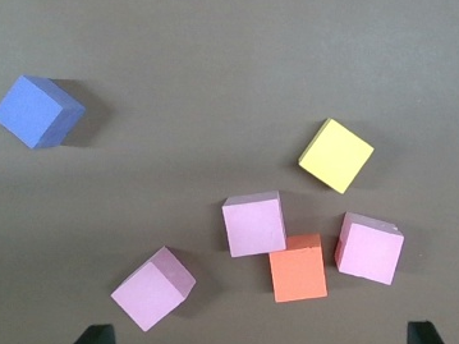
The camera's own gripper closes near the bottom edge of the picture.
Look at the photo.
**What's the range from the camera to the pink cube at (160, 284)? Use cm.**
56.3 cm, roughly.

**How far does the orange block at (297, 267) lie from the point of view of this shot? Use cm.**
It's 55.9 cm away.

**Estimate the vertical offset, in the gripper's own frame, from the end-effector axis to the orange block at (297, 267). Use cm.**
The TCP, moving up or down in the tool frame to center on the orange block at (297, 267), needs to go 12.0 cm down.

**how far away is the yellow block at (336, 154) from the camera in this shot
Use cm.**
Estimated at 54.8 cm.

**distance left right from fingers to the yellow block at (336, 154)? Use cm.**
For the yellow block at (336, 154): 6.0 cm right.

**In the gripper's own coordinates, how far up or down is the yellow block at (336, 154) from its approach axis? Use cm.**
Looks like 0.9 cm up.

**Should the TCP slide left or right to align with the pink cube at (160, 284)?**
Left, judging by the image.

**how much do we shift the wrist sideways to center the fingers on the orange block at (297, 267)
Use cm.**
Roughly 1.6 cm right for the orange block at (297, 267).

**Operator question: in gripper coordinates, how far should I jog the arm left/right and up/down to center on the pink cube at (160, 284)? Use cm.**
The alignment correction needed for the pink cube at (160, 284) in the gripper's frame is 14.0 cm left and 14.0 cm down.

